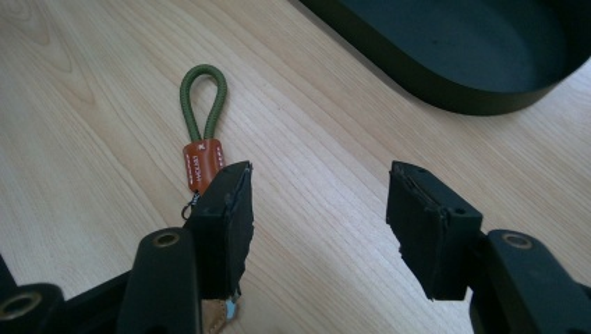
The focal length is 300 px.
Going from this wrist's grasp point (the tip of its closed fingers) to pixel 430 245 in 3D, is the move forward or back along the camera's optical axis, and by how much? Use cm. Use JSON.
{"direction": "back", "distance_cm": 3.6}

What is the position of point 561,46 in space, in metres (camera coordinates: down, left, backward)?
(-0.094, -0.206, -0.232)

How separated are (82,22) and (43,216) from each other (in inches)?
6.64

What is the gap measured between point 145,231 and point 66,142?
9.5 cm

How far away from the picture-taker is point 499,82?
22.3 cm

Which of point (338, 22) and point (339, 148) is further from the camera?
point (338, 22)

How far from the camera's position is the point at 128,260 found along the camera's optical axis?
0.186 m

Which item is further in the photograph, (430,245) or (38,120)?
(38,120)

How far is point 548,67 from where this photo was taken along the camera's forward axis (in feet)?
0.742

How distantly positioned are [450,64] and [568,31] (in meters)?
0.095

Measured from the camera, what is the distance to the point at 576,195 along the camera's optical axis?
193mm

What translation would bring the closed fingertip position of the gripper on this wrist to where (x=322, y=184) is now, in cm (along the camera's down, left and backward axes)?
(0.3, -1.0, -8.8)

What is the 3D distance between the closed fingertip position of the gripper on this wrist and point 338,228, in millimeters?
85

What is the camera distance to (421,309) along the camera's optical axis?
172 millimetres

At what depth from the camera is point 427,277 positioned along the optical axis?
0.255ft

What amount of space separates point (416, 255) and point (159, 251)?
0.065 metres

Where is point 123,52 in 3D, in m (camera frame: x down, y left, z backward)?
(-0.094, 0.139, -0.245)

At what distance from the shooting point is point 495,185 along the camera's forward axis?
19.6cm

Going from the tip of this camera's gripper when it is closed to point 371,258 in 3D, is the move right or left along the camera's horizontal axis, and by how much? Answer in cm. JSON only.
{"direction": "right", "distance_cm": 3.8}

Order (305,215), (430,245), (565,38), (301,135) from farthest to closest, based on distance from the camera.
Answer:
(565,38)
(301,135)
(305,215)
(430,245)

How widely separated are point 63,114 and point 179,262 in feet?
0.753

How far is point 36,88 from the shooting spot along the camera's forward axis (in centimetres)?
23.4

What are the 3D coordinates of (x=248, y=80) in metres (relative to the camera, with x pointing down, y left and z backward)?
(-0.067, 0.035, -0.231)

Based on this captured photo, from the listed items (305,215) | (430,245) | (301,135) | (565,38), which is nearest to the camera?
(430,245)

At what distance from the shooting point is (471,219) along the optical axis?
0.228 ft

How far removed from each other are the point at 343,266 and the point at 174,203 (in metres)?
0.115
